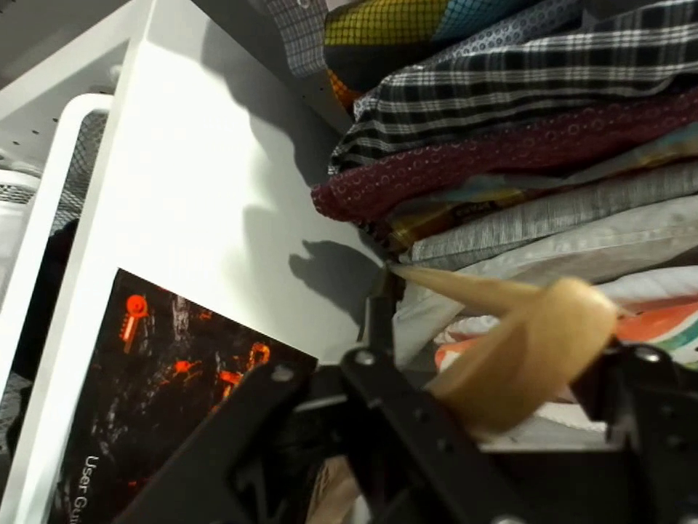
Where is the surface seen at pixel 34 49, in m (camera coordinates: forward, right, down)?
(0.712, -0.404, -0.273)

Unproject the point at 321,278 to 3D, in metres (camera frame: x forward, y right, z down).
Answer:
(0.420, -0.022, 0.013)

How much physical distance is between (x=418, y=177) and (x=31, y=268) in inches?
9.33

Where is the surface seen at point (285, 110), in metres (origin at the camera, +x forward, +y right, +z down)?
(0.414, -0.049, -0.116)

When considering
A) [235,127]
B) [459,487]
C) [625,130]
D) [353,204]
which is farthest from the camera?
[235,127]

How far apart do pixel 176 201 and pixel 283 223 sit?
90mm

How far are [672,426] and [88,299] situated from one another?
0.873 ft

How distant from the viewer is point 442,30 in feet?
0.982

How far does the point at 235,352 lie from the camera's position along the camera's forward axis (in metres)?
0.347

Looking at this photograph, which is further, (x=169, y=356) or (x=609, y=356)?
(x=169, y=356)

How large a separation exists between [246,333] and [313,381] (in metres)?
0.241

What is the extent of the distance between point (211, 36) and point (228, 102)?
0.045m

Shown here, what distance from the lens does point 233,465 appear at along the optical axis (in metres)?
0.090

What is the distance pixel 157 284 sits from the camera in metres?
0.308

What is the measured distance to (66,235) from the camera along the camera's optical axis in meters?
0.354

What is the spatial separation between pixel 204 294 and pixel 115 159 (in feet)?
0.301

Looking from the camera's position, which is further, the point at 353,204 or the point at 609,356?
the point at 353,204

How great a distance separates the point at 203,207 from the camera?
1.117ft

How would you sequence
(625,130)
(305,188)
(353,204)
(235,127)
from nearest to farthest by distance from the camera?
(625,130), (353,204), (235,127), (305,188)

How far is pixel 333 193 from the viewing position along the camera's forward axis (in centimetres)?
31.0

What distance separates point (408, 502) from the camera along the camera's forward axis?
84mm

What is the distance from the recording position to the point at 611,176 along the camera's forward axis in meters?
0.262
